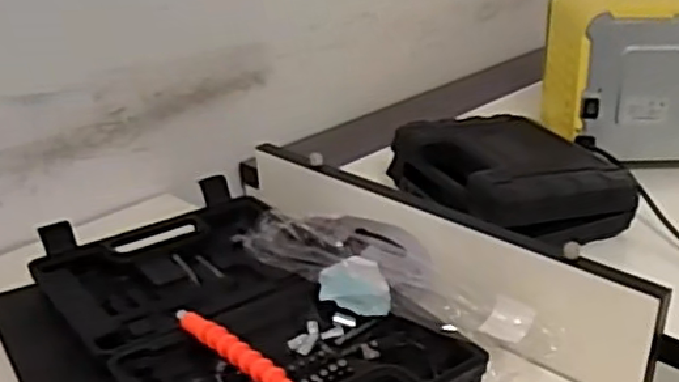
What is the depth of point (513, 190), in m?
0.72
